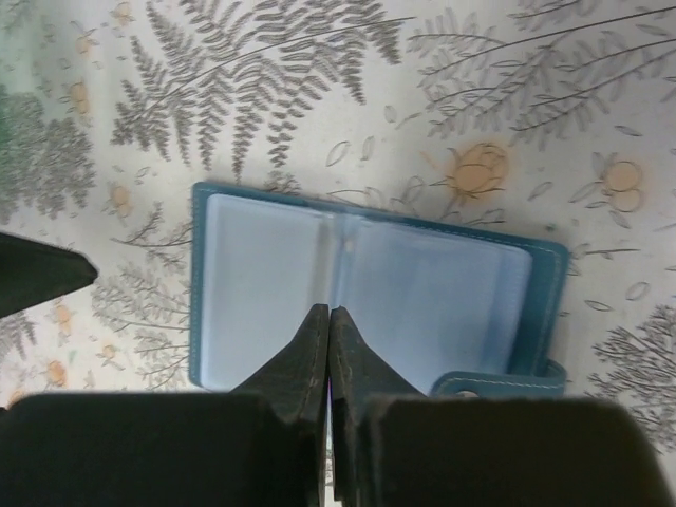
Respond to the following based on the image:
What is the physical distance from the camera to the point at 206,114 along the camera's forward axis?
208mm

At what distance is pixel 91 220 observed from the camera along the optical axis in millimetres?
253

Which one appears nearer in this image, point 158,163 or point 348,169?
point 348,169

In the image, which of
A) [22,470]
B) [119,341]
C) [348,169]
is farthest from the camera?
[119,341]

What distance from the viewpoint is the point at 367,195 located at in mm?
182

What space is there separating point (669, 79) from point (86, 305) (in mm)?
292

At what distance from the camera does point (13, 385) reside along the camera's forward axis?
31.6cm

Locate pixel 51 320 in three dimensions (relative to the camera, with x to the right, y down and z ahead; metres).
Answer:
(-0.182, 0.043, 0.284)

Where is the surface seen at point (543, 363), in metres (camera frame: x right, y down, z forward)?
(0.074, 0.040, 0.163)

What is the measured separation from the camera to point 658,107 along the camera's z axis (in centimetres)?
13.8

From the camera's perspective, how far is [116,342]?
261 millimetres

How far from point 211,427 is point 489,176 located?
5.88 inches

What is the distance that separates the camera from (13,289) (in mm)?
171

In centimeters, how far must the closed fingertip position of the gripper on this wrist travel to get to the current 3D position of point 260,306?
7.0

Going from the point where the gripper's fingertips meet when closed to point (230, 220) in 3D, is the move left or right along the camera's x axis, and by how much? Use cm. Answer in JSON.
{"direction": "left", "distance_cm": 4.7}

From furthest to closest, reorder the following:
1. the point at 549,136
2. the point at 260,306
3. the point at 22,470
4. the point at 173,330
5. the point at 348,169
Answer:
the point at 173,330, the point at 260,306, the point at 348,169, the point at 549,136, the point at 22,470

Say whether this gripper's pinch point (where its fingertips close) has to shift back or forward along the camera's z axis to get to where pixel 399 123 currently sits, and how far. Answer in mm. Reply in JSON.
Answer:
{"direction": "forward", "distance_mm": 23}

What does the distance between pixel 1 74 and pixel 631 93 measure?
319mm

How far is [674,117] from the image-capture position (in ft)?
0.45

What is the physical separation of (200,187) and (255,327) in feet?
0.23

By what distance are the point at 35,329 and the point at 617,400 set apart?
324 mm

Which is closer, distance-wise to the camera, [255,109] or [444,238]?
[444,238]

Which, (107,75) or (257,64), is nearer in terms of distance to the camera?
(257,64)

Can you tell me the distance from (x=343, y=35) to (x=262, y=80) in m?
0.04

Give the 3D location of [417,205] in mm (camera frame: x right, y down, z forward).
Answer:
(30, -18, 175)

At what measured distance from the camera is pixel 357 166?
0.18m

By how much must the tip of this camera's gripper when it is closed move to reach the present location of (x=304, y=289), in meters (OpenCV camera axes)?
(-0.012, -0.004, 0.050)
